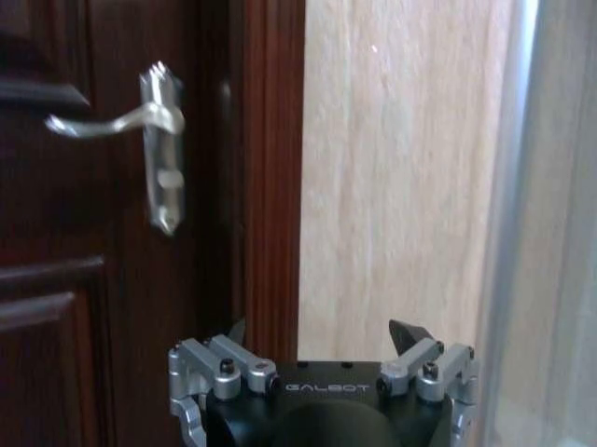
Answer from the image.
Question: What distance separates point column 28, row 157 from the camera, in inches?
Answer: ~11.3 in

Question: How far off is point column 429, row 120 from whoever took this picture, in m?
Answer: ~0.461 m

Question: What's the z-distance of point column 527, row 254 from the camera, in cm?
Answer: ~57.5 cm

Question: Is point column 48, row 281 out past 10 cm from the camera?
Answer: yes

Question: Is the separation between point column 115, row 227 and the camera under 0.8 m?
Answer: yes

